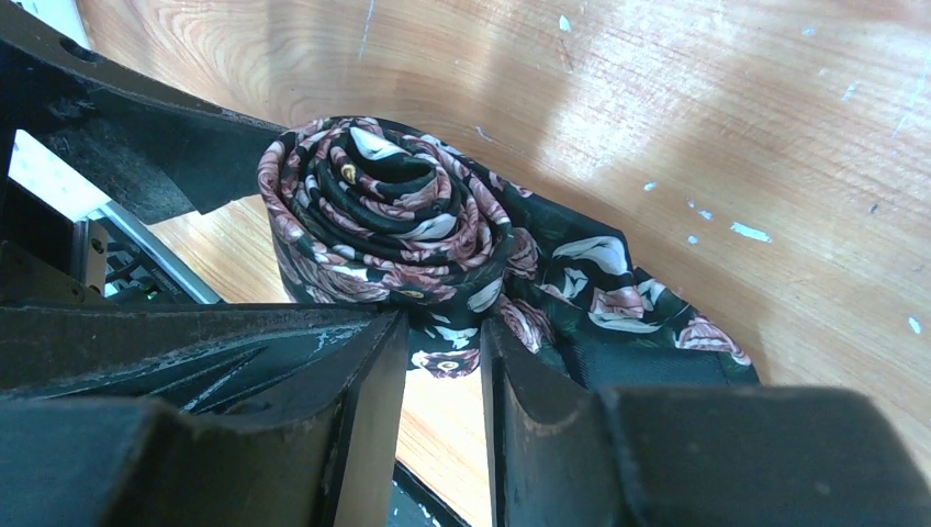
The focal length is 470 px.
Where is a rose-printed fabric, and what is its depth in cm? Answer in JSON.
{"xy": [408, 231], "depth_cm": 12.7}
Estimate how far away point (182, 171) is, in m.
0.162
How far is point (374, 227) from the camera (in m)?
0.127
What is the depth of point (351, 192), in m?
0.130
